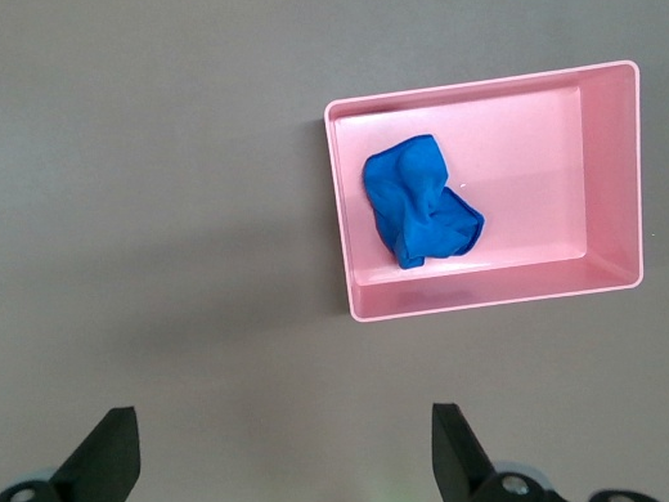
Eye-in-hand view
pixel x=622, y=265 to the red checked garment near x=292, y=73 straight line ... Not visible
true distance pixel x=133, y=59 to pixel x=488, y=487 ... 0.612 metres
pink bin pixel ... x=547, y=139
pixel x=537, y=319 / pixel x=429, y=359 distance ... 0.149 metres
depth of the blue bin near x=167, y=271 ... Not in this picture
